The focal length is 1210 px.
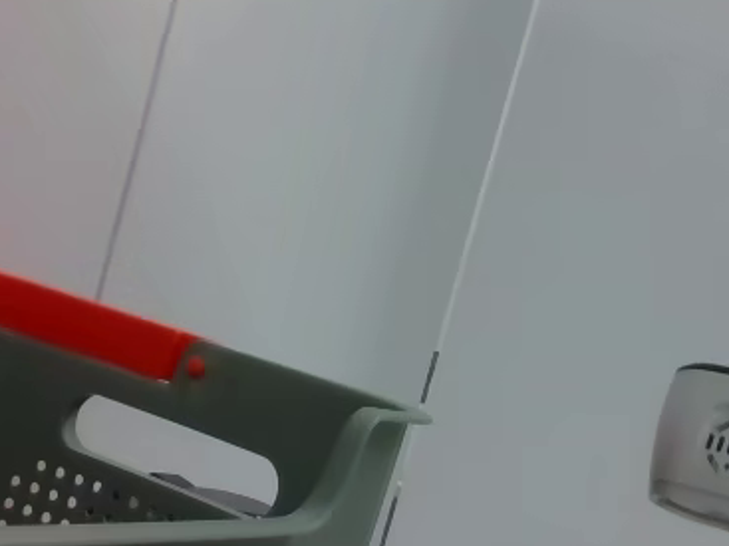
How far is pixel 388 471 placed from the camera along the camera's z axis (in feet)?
1.359

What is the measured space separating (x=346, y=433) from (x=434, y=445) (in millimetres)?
594

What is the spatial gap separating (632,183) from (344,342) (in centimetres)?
26.0

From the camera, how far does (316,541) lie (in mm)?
373

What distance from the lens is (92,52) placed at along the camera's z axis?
593mm

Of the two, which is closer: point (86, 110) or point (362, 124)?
point (86, 110)

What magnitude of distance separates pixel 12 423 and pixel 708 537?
0.537 metres

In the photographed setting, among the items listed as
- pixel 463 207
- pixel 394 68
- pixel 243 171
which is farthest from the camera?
pixel 463 207

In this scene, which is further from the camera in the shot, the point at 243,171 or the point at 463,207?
the point at 463,207

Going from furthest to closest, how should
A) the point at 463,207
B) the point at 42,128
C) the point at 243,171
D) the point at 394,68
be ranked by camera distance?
the point at 463,207
the point at 394,68
the point at 243,171
the point at 42,128

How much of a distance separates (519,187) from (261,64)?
0.320m

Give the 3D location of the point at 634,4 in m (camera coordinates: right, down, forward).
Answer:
(0.207, -0.204, 0.944)

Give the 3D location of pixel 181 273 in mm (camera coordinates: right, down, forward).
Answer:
(-102, 0, 680)

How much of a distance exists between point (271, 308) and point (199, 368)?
0.258 meters

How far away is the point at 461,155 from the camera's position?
3.038 feet

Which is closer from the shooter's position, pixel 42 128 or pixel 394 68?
pixel 42 128

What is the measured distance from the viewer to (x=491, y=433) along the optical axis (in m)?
0.940

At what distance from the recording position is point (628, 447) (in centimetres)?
89.5

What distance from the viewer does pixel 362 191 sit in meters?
0.819

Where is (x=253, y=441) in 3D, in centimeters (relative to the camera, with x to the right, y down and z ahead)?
(-4.5, 6.8, 48.0)

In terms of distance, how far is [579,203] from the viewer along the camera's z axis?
0.939 meters

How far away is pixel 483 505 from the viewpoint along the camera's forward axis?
0.934 metres

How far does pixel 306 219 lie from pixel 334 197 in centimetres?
3.1
